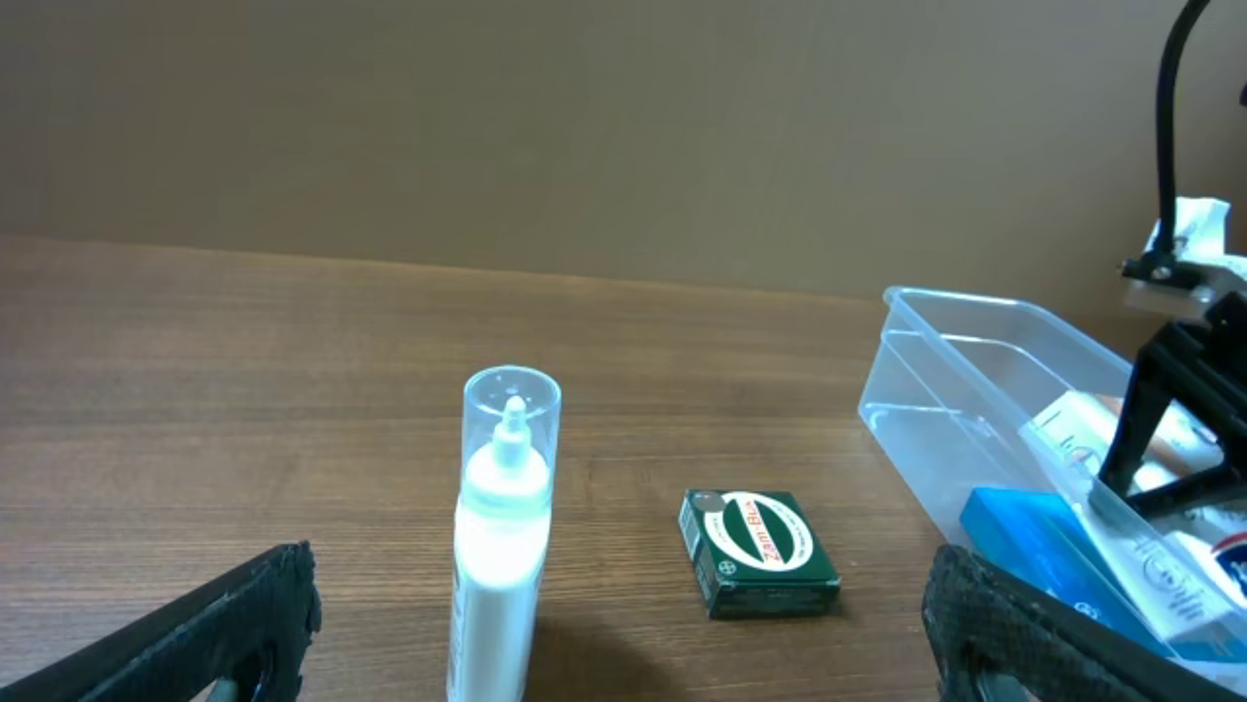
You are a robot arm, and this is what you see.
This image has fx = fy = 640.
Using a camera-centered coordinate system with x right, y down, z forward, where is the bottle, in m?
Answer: (-0.030, 0.039, 0.181)
